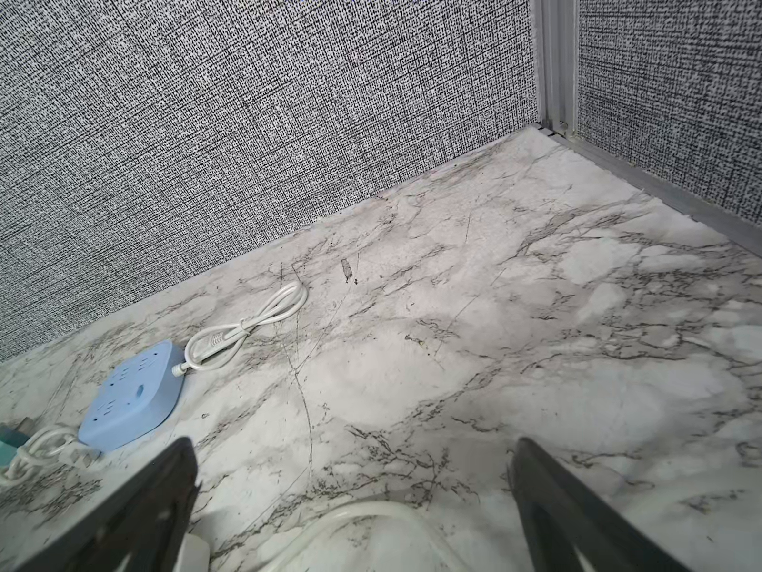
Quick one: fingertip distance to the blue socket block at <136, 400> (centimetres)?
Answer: approx 33.2 cm
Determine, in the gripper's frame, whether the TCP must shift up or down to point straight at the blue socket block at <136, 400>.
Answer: down
